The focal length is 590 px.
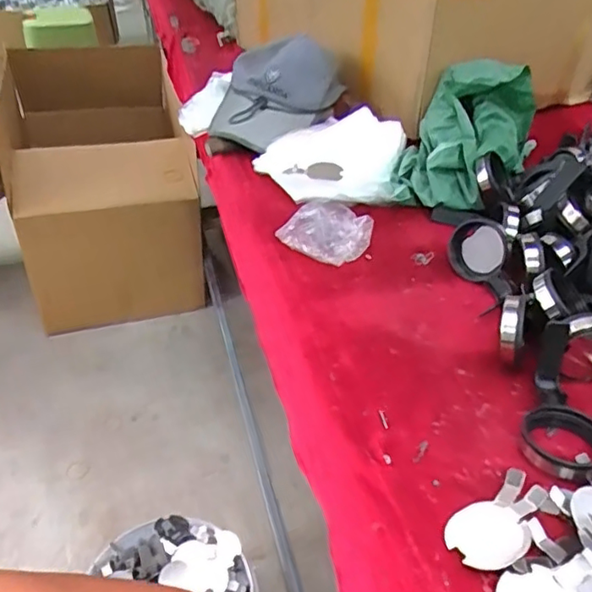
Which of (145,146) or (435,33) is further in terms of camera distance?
(145,146)

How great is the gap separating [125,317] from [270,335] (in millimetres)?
1361

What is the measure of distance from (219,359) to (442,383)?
1.20 m

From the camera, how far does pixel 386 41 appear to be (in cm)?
97.5

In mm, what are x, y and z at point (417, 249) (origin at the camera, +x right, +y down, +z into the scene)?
(157, -60, 762)

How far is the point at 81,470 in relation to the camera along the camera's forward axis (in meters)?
1.34

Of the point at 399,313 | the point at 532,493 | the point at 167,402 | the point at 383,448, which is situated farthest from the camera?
the point at 167,402

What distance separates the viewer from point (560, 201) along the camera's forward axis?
0.66 m

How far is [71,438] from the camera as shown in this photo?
4.731 feet

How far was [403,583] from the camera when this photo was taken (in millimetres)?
407

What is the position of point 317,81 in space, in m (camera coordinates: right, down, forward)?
(0.038, -0.381, 1.045)

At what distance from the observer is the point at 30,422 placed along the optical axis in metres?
1.47

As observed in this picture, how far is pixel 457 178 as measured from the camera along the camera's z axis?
0.80 metres

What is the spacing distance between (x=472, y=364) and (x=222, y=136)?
1.913 feet

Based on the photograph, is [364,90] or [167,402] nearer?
[364,90]

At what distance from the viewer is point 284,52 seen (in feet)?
3.53

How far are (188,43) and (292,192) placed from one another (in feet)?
4.27

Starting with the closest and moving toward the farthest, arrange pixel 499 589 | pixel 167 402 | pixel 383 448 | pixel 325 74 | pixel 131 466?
1. pixel 499 589
2. pixel 383 448
3. pixel 325 74
4. pixel 131 466
5. pixel 167 402

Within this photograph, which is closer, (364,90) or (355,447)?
(355,447)

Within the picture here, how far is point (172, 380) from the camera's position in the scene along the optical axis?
5.377ft

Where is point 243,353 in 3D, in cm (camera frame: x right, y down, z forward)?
(-14.7, 16.4, 165.9)

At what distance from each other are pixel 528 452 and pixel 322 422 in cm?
18.0

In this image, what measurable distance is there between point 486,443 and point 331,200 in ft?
1.32
